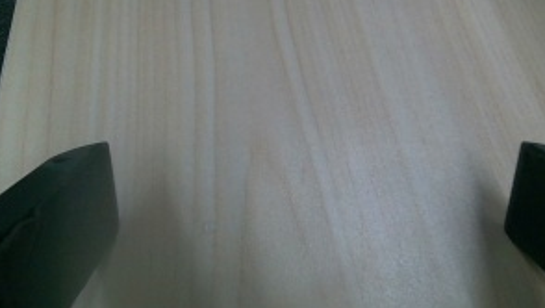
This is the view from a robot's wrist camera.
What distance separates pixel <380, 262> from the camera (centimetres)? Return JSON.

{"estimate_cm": 9.3}

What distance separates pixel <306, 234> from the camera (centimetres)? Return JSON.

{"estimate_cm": 9.6}

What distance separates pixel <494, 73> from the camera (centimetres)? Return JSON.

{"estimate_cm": 11.5}

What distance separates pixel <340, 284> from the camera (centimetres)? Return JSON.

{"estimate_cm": 9.1}

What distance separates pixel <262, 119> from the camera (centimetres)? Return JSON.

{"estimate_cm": 10.9}

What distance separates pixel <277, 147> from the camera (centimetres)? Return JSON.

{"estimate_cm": 10.6}

